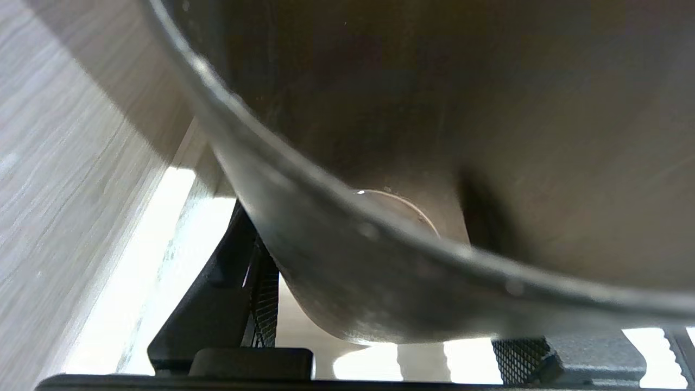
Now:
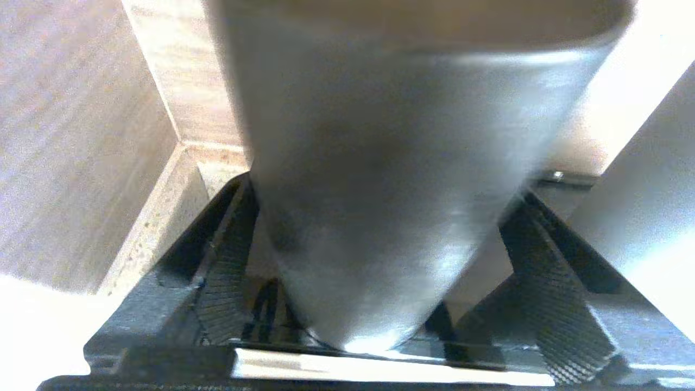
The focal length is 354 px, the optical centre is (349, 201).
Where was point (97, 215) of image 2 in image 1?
[172, 106]
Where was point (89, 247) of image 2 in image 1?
[168, 127]
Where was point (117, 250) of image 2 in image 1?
[182, 137]
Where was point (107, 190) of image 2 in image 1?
[177, 90]
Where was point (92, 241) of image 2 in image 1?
[169, 124]
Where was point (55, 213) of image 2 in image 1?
[152, 95]
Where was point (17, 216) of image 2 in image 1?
[137, 88]
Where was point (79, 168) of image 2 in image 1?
[163, 69]
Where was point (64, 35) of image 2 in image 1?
out of view
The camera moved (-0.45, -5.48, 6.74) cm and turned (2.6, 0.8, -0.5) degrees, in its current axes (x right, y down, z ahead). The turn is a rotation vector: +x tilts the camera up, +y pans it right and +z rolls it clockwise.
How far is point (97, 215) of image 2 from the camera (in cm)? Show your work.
Same point in image 1: (172, 106)
Lens distortion: small
Corrected for the turn = (172, 106) rotated by (-2.6, -0.8, 0.5) degrees = (169, 121)
Parallax in y = 121 − 215 = -94 px
Pixels from centre = 121 − 201 = -80 px
Depth = (focal length × move down − pixels from centre × move ahead) ÷ parallax = (354 × (-5.48) − (-80) × 6.74) ÷ (-94) = (-1939.92 − (-539.2)) ÷ (-94) = -1400.72 ÷ (-94) = 14.9 cm
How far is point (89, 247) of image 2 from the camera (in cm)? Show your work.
Same point in image 1: (168, 127)
Lens distortion: small
Corrected for the turn = (168, 127) rotated by (-2.6, -0.8, 0.5) degrees = (164, 142)
Parallax in y = 142 − 247 = -105 px
Pixels from centre = 142 − 201 = -59 px
Depth = (focal length × move down − pixels from centre × move ahead) ÷ parallax = (354 × (-5.48) − (-59) × 6.74) ÷ (-105) = (-1939.92 − (-397.66)) ÷ (-105) = -1542.26 ÷ (-105) = 14.7 cm
